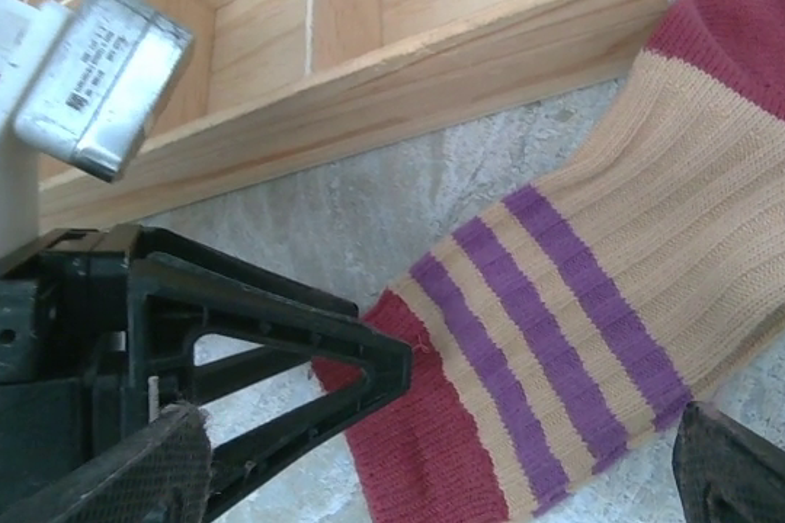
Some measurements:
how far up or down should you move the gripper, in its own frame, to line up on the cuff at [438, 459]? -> Down: 0.074 meters.
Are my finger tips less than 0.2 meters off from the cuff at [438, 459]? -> Yes.
